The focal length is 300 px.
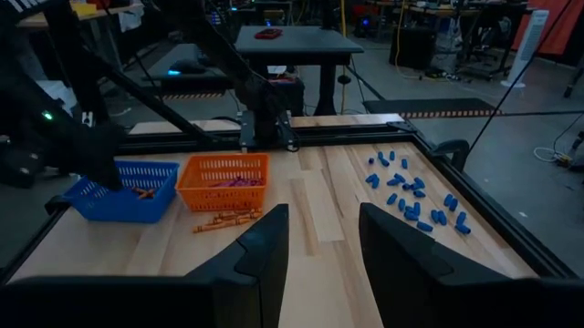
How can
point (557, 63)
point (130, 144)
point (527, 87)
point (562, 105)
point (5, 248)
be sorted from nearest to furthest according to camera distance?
1. point (130, 144)
2. point (5, 248)
3. point (562, 105)
4. point (527, 87)
5. point (557, 63)

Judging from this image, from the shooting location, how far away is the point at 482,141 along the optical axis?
253.2 cm

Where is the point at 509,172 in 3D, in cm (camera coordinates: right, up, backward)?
(154.9, -5.4, -211.6)

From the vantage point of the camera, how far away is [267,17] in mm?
3535

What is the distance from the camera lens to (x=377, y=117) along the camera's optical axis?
84.2 centimetres

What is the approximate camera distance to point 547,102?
3308 millimetres

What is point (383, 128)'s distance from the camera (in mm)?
776

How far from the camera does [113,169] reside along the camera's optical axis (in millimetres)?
428

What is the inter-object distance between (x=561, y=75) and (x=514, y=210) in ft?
12.768

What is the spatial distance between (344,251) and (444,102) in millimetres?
3399

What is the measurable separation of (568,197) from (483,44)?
10.262 feet

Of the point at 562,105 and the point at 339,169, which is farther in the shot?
the point at 562,105

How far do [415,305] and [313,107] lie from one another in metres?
3.129

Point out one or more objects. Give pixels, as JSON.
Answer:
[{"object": "orange basket", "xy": [224, 183]}]

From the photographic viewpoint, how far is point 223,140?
69.5 centimetres

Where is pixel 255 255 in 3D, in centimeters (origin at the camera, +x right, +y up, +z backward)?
(-0.9, -2.1, -6.7)

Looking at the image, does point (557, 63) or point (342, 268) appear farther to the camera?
point (557, 63)

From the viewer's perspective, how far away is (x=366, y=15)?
5884 millimetres
